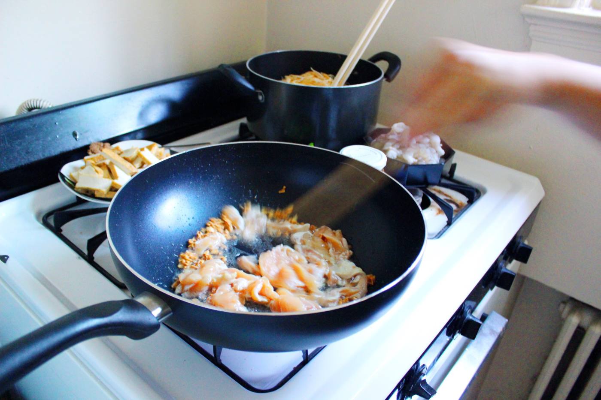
### How far apart, point to point, are the white plate located at 81,163 and the small black tray located at 417,170?
A) 168.5cm
B) 112.7cm
C) 50.4cm
D) 75.4cm
C

### does the white plastic lid located at 366,155 sit further than 190cm away from the lens
A) No
B) Yes
A

### Please estimate how far the black cooking pot located at 311,103 lies from the white plastic lid located at 366,155.
A) 11.6cm
B) 43.4cm
C) 22.5cm
D) 6.0cm
A

